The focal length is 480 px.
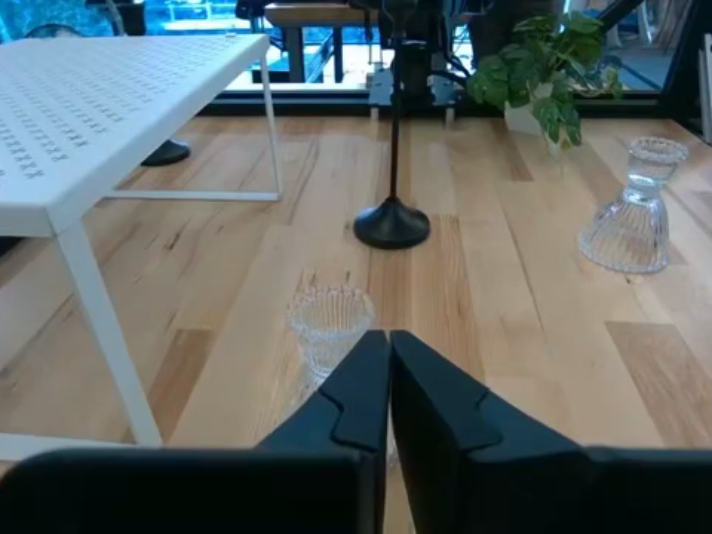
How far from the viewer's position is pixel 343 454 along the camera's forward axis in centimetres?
3.6

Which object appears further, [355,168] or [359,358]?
[355,168]

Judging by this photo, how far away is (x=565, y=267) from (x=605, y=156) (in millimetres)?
271

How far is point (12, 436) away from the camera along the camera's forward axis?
0.27 m

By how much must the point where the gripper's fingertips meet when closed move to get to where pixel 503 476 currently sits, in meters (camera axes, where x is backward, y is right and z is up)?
(0.061, 0.007, -0.001)

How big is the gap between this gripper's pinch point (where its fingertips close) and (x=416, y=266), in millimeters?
301

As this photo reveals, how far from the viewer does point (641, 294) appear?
371 mm

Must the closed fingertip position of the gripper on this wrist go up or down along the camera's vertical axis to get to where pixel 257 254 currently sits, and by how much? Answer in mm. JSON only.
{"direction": "up", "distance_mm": 31}

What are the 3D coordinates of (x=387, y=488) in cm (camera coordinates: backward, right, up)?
(-24.5, 1.6, -11.4)

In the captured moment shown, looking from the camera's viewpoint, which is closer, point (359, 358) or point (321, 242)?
point (359, 358)

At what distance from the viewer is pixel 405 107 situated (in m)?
0.72

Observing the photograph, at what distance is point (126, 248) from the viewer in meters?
0.44

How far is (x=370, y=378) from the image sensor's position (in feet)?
0.26

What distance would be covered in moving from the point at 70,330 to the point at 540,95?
559 millimetres

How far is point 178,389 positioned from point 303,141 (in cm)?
43.3

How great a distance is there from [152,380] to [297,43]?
184.6 centimetres

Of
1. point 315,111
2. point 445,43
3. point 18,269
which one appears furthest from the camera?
point 315,111

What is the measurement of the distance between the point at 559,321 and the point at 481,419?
311mm

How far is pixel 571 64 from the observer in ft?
1.89

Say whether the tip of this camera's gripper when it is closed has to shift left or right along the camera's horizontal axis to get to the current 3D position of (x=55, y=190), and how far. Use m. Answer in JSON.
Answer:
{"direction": "left", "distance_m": 0.113}

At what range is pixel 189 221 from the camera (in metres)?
0.47

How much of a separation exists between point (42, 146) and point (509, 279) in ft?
1.07

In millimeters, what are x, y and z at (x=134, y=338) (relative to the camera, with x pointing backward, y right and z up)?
(-336, -158, -51)

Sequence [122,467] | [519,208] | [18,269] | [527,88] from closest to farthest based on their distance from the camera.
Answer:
[122,467] < [18,269] < [519,208] < [527,88]

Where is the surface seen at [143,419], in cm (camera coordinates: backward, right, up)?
(-23.3, -10.5, -7.5)

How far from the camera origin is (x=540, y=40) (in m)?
0.61

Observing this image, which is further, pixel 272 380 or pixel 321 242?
pixel 321 242
